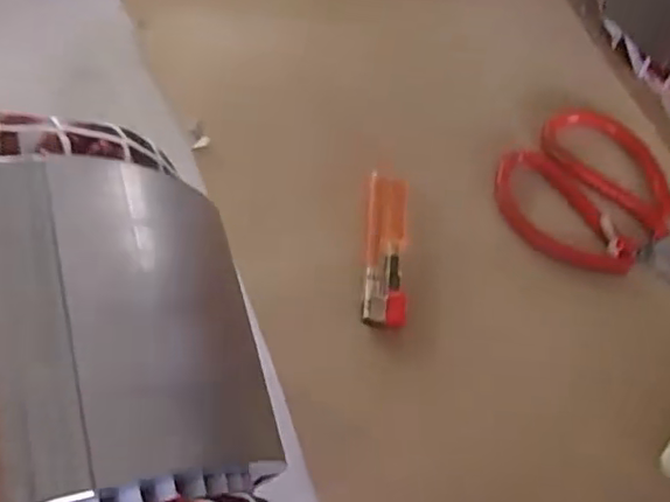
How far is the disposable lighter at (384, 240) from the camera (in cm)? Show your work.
Edges: (385, 176), (383, 326)
Actual size ≈ 7.8 cm
Apparent size = √((385 − 383)² + (326 − 176)²) = 150 px
Focal length ≈ 660 px
Depth = focal length × actual size / apparent size = 660 × 7.8 / 150 = 34.3 cm
